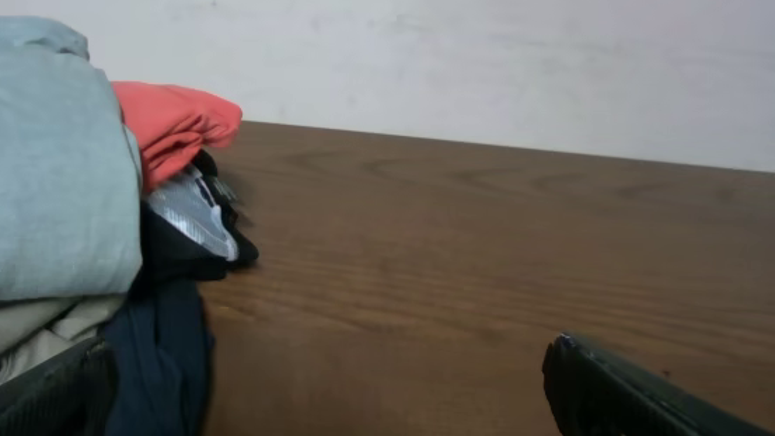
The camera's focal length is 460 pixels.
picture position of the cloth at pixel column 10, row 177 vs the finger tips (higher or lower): higher
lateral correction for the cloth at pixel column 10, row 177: 14.9 centimetres left
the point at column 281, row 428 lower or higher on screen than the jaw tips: lower
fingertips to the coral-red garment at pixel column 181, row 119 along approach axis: 24.1 centimetres
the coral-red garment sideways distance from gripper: 10.6 centimetres left
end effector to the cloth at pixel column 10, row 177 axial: 12.2 centimetres
